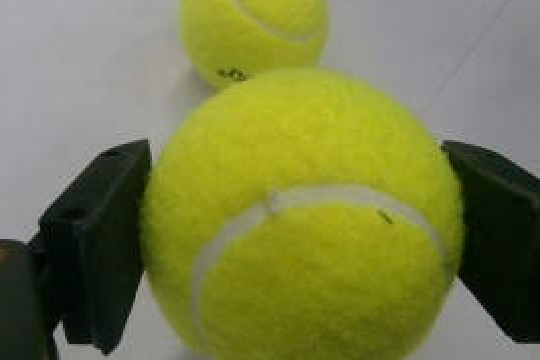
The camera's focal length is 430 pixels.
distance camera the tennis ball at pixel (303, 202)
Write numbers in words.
Seven centimetres.
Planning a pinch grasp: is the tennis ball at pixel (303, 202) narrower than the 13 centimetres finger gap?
Yes.
